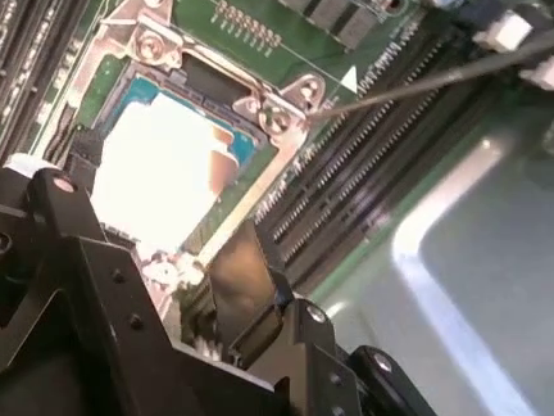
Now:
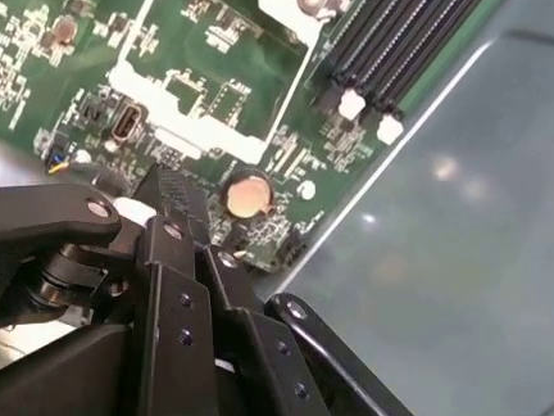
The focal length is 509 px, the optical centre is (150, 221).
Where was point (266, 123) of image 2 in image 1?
hidden
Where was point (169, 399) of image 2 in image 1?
on the gripper
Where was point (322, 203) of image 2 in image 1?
hidden
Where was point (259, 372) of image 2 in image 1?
on the gripper
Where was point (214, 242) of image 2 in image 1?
out of view
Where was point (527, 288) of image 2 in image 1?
out of view
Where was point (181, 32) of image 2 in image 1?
hidden
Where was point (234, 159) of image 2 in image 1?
hidden
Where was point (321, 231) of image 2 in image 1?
out of view
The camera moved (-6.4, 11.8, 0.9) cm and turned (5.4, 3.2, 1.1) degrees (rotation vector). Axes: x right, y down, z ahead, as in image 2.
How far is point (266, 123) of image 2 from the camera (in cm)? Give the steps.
Same point in image 1: hidden, so can't triangulate
Estimated depth ≈ 21.0 cm
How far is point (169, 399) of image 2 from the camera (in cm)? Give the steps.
Same point in image 1: it moves with the camera, so can't triangulate
Estimated depth ≈ 6.9 cm
